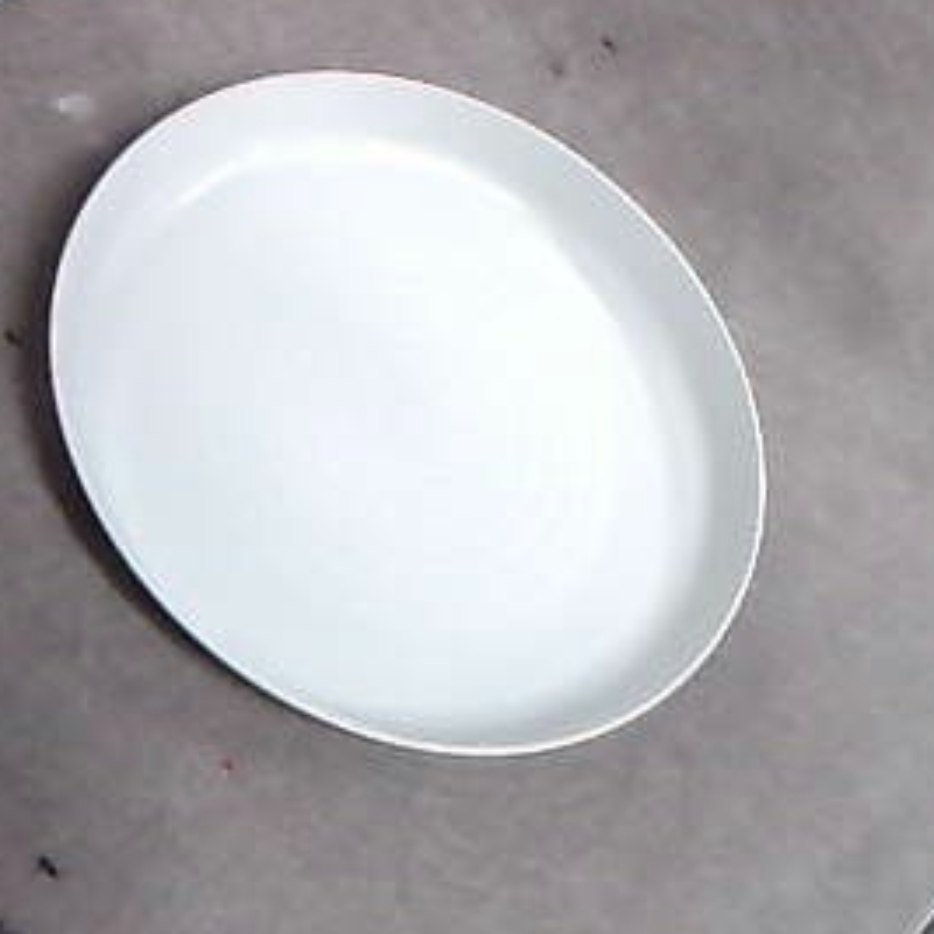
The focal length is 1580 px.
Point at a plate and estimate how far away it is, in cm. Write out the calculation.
Position in the image: (407, 400)
Opposite edges: (136, 143), (678, 685)
Span in the image = √((678 − 136)² + (685 − 143)²) = 767 px
Physical span ≈ 18.6 cm
Distance = focal length × physical span ÷ span in the image = 1580 × 18.6 ÷ 767 = 38.3 cm
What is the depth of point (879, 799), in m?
0.432
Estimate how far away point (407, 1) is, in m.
0.460
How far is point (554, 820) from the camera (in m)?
0.384
